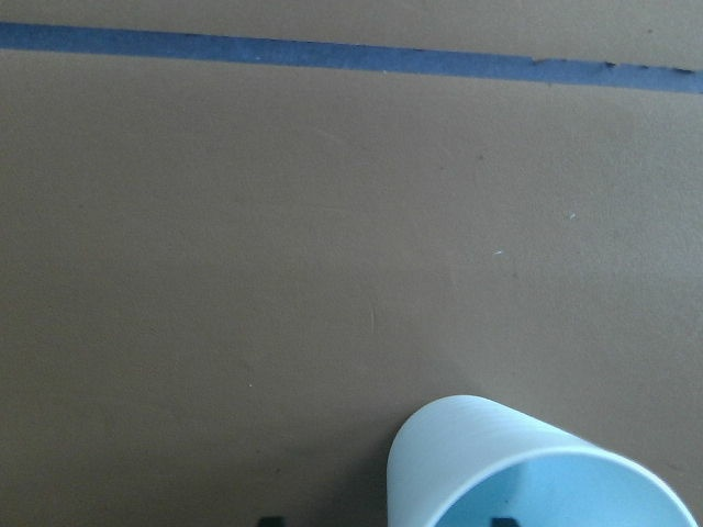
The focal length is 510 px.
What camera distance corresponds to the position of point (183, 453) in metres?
0.194

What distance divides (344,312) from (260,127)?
0.078 metres

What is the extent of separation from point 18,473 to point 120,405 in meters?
0.045

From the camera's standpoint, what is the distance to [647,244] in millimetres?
208

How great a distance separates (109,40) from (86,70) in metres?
0.015

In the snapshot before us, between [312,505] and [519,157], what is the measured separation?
0.522 ft

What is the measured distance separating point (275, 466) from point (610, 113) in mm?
194

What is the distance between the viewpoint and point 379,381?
0.200 meters

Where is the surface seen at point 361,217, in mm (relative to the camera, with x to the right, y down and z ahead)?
(4, -19, 199)

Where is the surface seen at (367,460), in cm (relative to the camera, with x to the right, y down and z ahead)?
(0.6, 7.6, 20.0)

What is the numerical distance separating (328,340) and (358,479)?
0.182 ft

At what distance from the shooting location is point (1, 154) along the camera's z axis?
190mm

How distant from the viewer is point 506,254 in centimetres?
20.4

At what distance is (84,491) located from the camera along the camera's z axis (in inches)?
7.54

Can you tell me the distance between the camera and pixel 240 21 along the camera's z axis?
196 millimetres

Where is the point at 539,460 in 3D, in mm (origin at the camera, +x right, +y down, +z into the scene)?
(72, 75, 196)

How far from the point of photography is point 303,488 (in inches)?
7.78

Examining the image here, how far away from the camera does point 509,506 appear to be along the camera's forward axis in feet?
0.660
